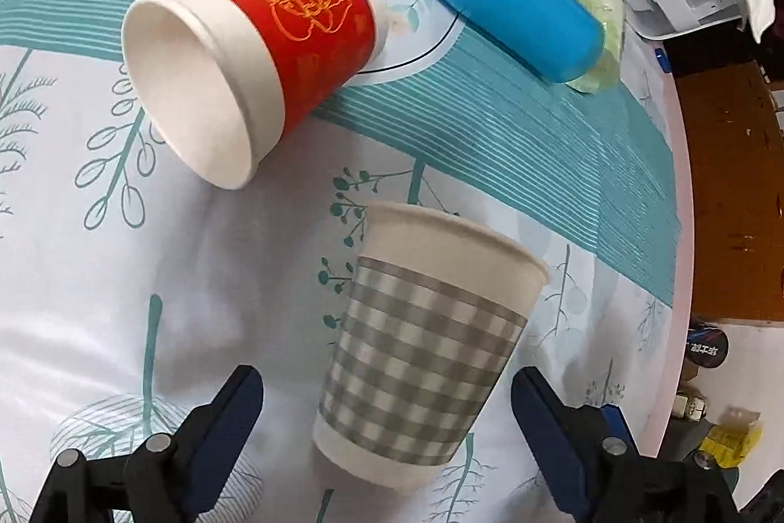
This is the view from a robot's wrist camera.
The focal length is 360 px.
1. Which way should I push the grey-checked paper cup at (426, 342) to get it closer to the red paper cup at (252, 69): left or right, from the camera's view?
left
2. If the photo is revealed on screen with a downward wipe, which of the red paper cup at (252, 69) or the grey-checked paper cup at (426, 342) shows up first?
the red paper cup
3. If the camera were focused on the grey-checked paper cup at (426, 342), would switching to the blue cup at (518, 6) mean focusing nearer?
no
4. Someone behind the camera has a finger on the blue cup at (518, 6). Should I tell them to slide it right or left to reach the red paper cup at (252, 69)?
left
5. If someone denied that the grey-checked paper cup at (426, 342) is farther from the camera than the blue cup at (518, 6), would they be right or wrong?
right
